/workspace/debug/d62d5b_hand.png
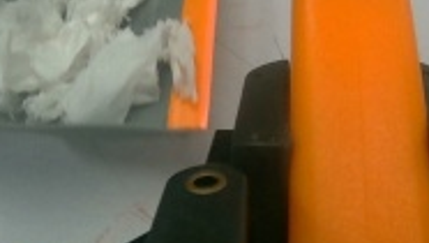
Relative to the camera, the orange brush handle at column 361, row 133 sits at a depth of 79 millimeters.
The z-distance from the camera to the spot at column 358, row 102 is 81 millimeters.
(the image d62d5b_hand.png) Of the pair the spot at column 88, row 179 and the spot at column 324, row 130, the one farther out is the spot at column 88, row 179.
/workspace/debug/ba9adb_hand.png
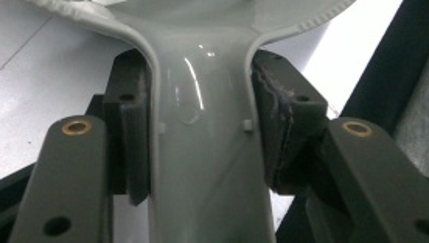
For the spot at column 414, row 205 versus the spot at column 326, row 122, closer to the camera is the spot at column 414, row 205.
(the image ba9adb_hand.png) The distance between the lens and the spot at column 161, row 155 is 83 millimeters.
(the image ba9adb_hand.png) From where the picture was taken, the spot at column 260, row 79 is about 92 millimeters away.
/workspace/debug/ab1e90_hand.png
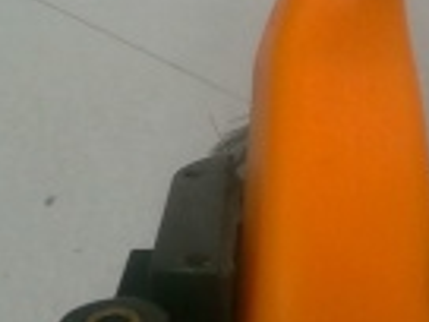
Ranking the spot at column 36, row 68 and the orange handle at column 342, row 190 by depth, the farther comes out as the spot at column 36, row 68.
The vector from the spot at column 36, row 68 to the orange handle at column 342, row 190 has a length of 139 millimeters.
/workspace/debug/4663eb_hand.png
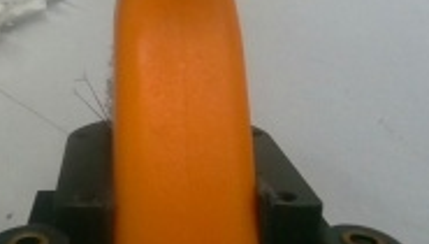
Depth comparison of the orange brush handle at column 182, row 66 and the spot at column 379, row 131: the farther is the spot at column 379, row 131.
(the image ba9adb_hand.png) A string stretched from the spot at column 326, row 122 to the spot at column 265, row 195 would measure 22 millimeters.
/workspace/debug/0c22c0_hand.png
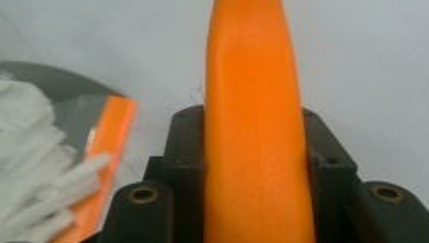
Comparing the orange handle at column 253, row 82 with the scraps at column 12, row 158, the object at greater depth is the scraps.
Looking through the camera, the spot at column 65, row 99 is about 230 millimeters away.
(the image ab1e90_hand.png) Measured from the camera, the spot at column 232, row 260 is 79 millimeters away.
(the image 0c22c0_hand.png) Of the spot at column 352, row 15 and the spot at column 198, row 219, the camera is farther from the spot at column 352, row 15.
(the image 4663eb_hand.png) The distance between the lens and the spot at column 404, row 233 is 200 millimeters.
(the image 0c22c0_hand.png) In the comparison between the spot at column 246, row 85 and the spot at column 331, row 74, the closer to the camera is the spot at column 246, row 85.
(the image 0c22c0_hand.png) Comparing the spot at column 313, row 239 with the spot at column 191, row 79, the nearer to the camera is the spot at column 313, row 239.
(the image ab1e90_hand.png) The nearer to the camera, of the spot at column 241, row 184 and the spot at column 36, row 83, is the spot at column 241, row 184.
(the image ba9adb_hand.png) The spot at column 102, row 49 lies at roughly 105 millimeters from the camera.
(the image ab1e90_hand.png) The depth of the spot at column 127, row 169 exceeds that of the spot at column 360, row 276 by 96 millimeters.
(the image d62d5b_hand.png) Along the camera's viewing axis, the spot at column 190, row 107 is 221 millimeters out.
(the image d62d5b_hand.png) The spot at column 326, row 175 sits 77 millimeters from the camera.
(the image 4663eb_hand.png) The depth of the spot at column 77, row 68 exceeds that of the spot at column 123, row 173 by 189 millimeters.
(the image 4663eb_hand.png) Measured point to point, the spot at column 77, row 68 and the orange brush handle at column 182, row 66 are 197 millimeters apart.
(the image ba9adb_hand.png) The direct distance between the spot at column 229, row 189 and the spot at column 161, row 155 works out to 19 millimeters.
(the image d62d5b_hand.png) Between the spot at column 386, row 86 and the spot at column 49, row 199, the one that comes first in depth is the spot at column 386, row 86.
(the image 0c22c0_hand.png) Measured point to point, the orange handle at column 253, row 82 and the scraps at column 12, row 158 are 178 millimeters apart.
